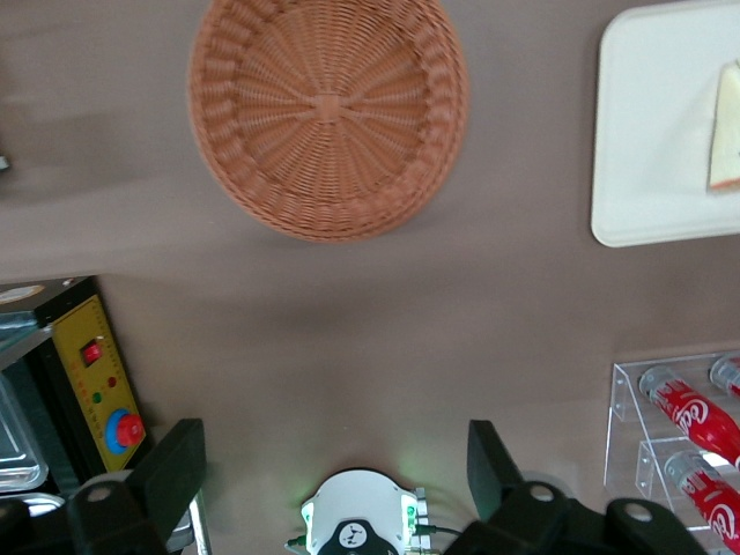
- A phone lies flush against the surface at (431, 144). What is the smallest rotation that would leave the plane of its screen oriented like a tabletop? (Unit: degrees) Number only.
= 55
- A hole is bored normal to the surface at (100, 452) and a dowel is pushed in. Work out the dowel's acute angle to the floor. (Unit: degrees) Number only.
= 5
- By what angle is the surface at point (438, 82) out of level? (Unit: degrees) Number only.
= 62
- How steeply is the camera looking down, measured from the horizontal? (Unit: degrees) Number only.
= 70
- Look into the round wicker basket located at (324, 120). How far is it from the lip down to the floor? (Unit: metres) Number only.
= 0.04
